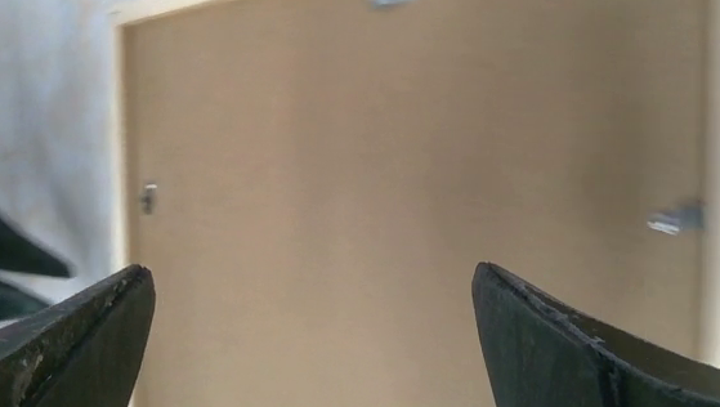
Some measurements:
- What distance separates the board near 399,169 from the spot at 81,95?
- 265 millimetres.
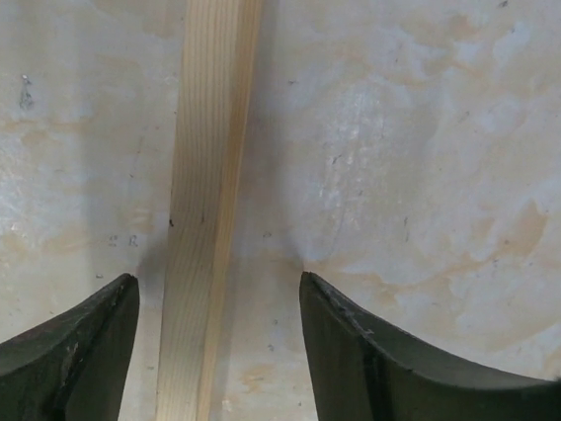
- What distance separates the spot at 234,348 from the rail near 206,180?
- 68 millimetres.
